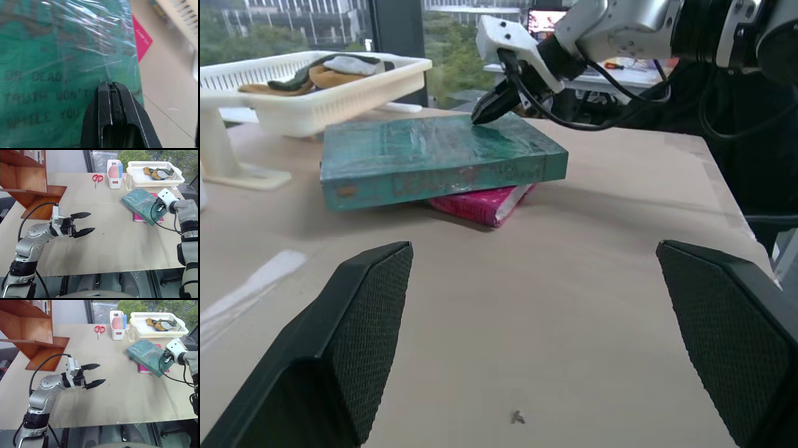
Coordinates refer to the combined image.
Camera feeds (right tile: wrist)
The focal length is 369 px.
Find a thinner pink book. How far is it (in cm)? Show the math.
Position in the image: (479, 202)
Edges: (482, 191), (486, 226)
Apparent span = √((486 − 482)² + (226 − 191)²) = 35 px
Actual span ≈ 3.5 cm
Depth = focal length × actual span ÷ apparent span = 369 × 3.5 ÷ 35 = 36.9 cm
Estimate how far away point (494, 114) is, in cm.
42.8
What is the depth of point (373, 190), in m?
0.324
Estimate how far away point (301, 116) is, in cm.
40.3
